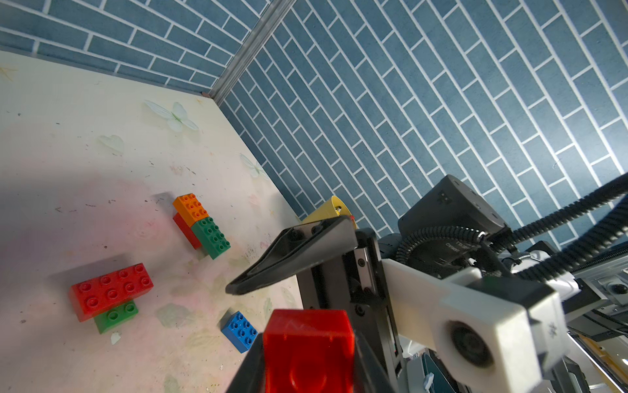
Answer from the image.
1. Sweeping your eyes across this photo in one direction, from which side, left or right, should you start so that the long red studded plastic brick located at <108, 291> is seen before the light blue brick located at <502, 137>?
Left.
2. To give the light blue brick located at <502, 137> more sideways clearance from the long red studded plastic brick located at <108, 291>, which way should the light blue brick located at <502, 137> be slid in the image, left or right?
Right.
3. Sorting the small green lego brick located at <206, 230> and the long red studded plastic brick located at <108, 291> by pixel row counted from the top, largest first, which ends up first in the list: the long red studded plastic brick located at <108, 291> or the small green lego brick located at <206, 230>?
The long red studded plastic brick.
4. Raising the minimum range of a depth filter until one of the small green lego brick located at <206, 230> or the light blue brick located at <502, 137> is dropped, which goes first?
The small green lego brick.
